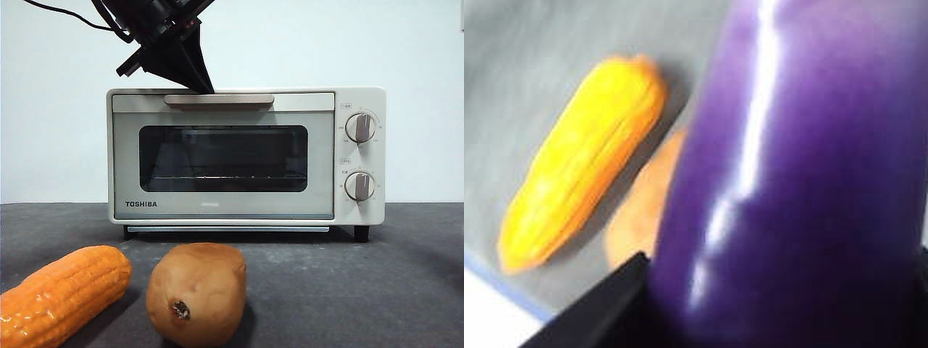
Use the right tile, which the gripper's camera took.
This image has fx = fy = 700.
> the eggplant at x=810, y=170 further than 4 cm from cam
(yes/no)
yes
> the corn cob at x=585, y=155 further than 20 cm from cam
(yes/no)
yes
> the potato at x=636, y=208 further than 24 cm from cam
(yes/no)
yes
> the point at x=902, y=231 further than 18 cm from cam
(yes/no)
no
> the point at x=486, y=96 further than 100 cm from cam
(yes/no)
no
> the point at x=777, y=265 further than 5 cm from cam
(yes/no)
yes
